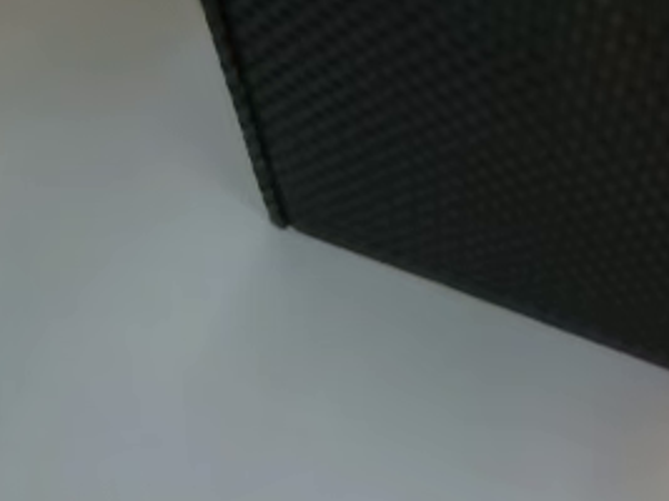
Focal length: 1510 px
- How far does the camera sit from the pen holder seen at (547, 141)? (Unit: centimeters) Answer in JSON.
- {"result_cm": 16.6}
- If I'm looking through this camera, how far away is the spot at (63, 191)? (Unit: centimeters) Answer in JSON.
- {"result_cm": 24.2}
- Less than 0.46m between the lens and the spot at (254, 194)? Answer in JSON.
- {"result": true}
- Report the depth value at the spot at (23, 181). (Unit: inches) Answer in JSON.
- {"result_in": 9.6}
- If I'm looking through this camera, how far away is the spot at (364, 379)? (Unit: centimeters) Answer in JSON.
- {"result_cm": 22.7}
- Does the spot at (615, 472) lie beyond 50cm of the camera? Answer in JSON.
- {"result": false}
